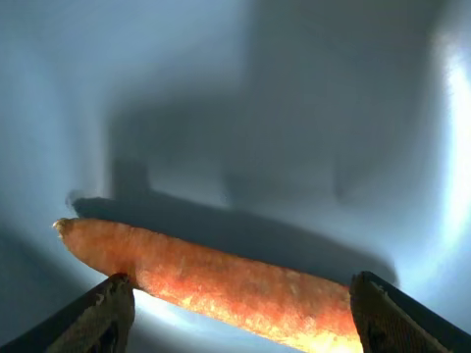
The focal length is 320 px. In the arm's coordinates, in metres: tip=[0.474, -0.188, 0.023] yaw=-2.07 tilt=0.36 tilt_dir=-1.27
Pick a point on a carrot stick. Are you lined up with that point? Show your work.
Carrot stick: at (288, 305)
Where the gripper would land: (233, 282)
Offset right in the image ≈ 0.017 m
Offset up in the image ≈ -0.008 m
Image right, in the arm's axes = (cos(yaw), sin(yaw)) = (cos(-2.07), sin(-2.07)) = (-0.479, -0.878)
Image up, in the arm's axes = (-sin(yaw), cos(yaw)) = (0.878, -0.479)
Move = offset right · image right + offset up · image up = 0.017 · (-0.479, -0.878) + (-0.008) · (0.878, -0.479) = (-0.015, -0.011) m
New position = tip + move = (0.474, -0.188) + (-0.015, -0.011) = (0.459, -0.199) m
Length of the move = √((-0.015)² + (-0.011)²) = 0.019 m
Lined up (within 0.02 m)? 0.019 < 0.02, so yes
